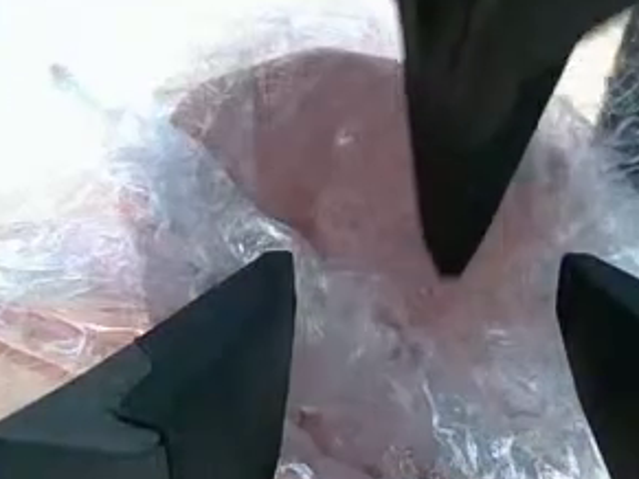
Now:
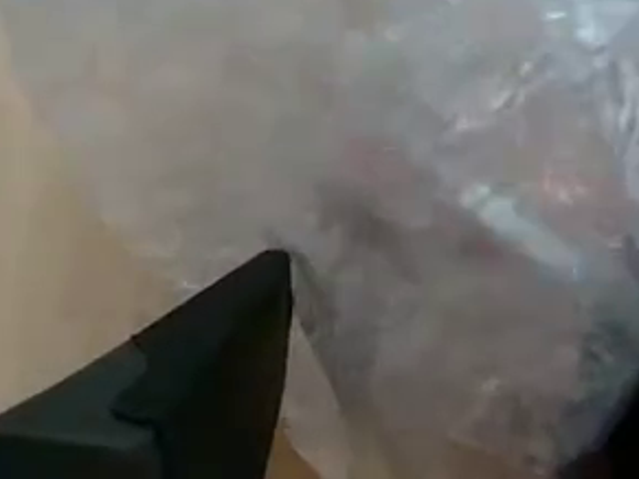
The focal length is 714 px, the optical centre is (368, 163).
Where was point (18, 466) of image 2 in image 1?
on the gripper
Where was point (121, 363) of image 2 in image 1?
on the gripper
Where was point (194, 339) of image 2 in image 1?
on the gripper
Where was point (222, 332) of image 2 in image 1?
on the gripper
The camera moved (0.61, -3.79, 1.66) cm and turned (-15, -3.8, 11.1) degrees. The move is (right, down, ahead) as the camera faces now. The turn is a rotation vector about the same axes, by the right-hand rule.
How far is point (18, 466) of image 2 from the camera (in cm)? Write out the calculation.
Same point in image 1: it moves with the camera, so can't triangulate
Depth by eye ≈ 3.8 cm
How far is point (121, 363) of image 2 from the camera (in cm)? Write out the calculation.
Same point in image 1: it moves with the camera, so can't triangulate
Depth by eye ≈ 6.9 cm
